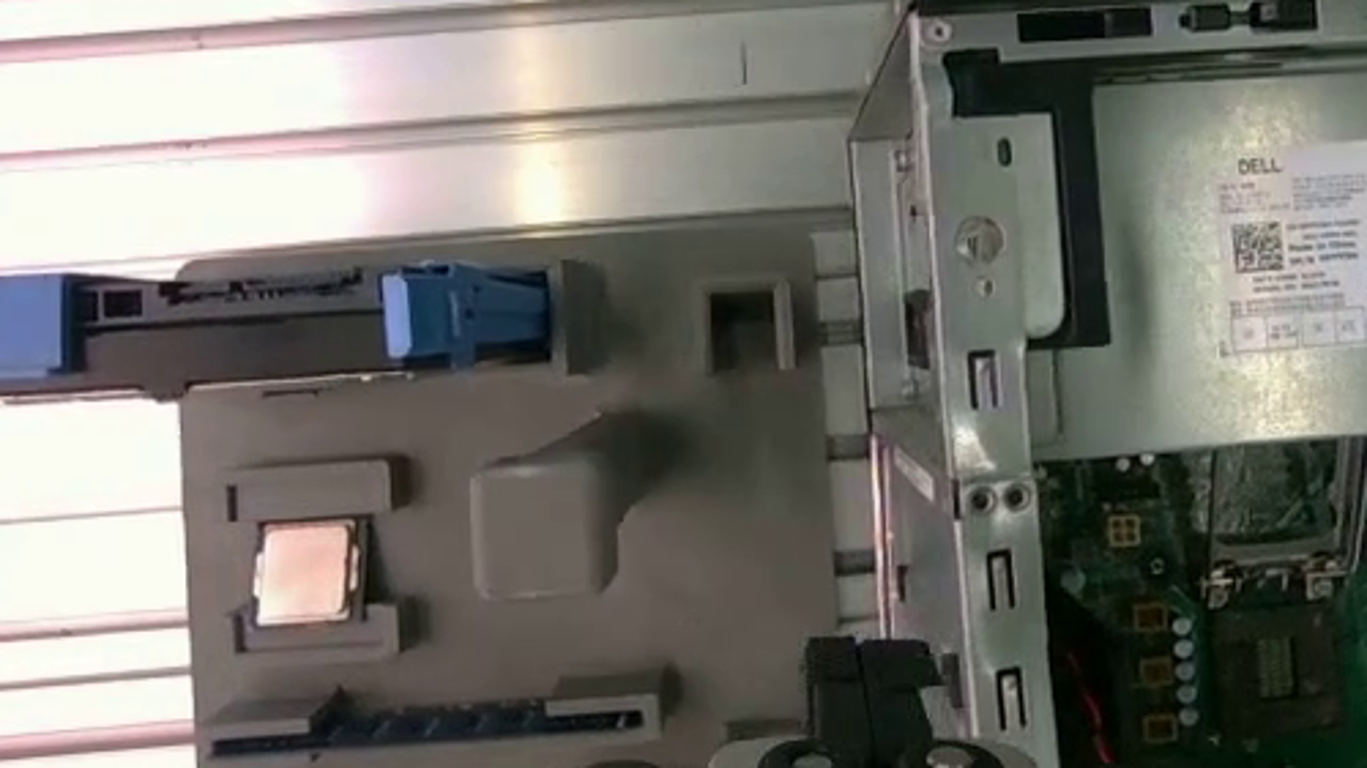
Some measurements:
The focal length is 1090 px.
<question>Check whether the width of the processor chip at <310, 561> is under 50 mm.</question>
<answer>Yep.</answer>
